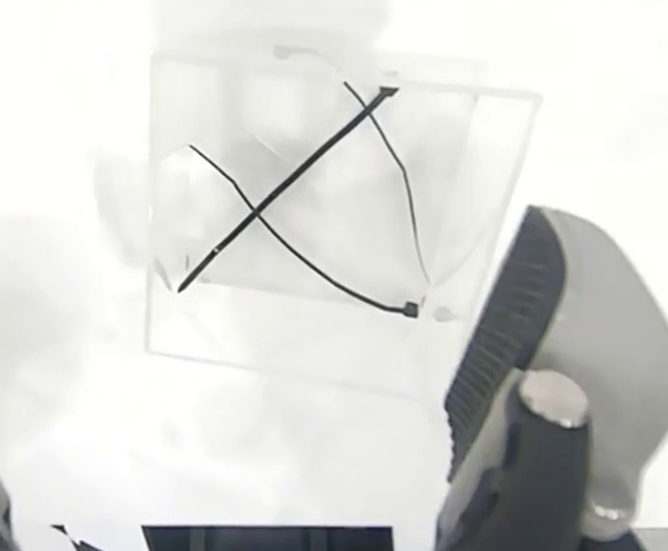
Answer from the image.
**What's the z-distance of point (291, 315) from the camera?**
8.8 inches

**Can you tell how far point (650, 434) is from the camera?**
3.6 inches

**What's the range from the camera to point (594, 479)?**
3.4 inches

